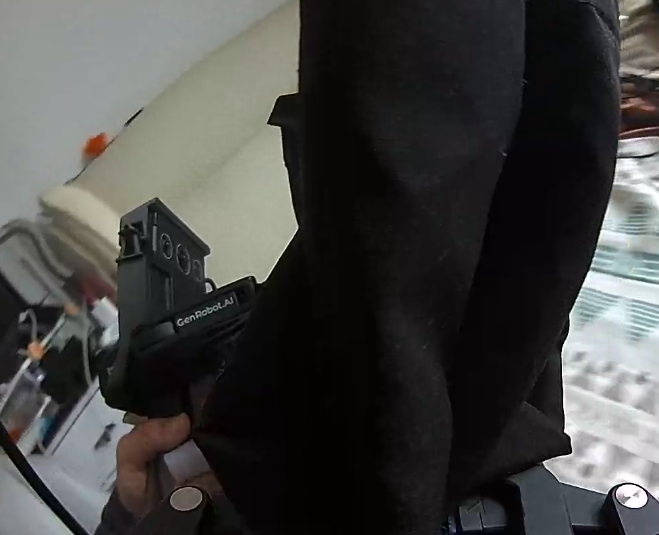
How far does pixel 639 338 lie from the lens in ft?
1.193

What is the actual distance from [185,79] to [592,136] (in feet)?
3.547

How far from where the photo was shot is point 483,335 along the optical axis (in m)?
0.066

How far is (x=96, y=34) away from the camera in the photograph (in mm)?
913

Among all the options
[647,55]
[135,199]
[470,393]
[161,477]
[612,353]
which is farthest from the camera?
[135,199]

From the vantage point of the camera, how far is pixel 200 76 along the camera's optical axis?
3.109 feet

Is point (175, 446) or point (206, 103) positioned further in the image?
point (206, 103)

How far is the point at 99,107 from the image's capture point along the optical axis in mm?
973

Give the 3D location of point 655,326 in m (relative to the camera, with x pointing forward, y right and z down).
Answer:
(0.356, 0.359, 0.066)

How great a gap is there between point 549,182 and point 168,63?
1.223 metres

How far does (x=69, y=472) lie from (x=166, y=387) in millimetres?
838

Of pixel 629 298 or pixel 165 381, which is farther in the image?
pixel 629 298

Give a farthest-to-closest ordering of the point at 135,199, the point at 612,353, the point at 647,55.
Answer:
the point at 135,199 → the point at 647,55 → the point at 612,353

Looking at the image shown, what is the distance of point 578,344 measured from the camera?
0.426 meters

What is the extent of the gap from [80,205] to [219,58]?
0.498 m

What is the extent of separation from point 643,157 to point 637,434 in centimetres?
51.2

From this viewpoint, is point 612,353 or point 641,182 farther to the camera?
point 641,182

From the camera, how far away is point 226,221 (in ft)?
3.149

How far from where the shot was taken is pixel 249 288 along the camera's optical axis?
17.5cm

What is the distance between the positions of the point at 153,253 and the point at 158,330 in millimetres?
69

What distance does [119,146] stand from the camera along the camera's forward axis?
0.933m

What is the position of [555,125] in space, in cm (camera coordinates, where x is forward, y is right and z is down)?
(5.7, 3.6, -2.4)

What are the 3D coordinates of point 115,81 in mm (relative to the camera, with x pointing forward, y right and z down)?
(974, -622, -512)
